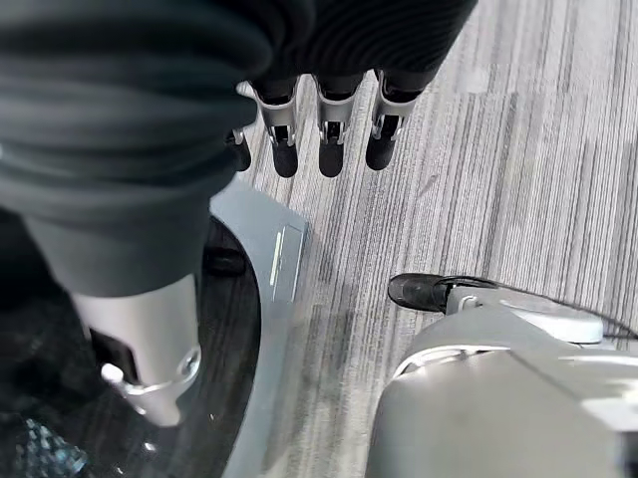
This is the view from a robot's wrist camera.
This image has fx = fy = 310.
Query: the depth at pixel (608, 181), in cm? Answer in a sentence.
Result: Relative to the camera, pixel (608, 181) sits at a depth of 53.8 cm.
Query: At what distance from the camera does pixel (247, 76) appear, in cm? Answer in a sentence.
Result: From the viewpoint of this photo, pixel (247, 76) is 6.1 cm away.
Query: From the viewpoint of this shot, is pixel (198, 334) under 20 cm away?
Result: no
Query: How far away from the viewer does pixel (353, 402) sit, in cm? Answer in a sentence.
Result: The distance between the lens and pixel (353, 402) is 60.1 cm.
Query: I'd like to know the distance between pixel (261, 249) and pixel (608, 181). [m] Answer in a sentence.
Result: In the real scene, pixel (261, 249) and pixel (608, 181) are separated by 0.604 m, point to point.
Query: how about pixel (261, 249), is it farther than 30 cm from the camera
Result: yes
